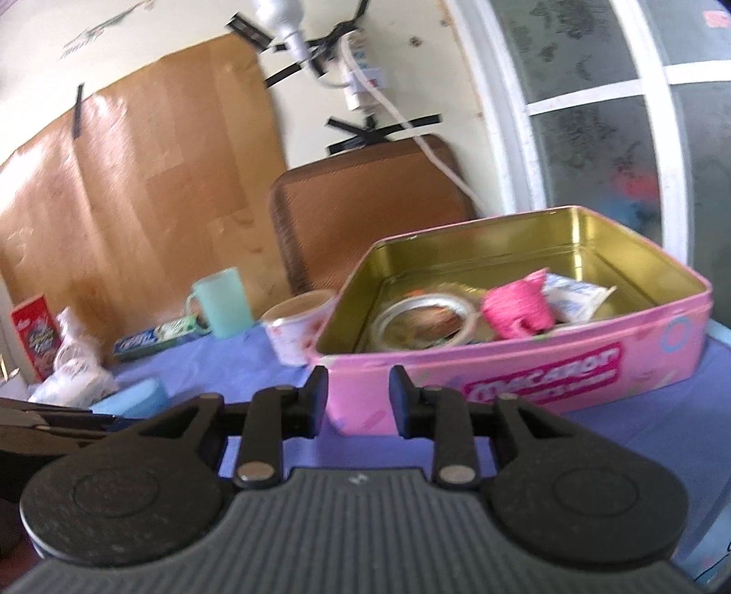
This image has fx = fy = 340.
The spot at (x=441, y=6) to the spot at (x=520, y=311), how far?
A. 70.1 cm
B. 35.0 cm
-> A
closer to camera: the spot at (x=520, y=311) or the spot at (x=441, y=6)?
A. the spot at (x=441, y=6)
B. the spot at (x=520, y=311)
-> B
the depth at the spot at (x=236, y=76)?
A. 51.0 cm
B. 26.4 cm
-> A
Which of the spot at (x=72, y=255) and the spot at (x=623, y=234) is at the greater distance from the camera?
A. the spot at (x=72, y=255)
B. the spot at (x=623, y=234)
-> A
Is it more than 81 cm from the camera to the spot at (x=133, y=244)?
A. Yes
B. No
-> B
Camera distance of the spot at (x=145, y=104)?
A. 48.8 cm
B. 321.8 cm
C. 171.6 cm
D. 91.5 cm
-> A
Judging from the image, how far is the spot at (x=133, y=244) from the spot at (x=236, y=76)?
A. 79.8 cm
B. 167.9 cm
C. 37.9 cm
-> C
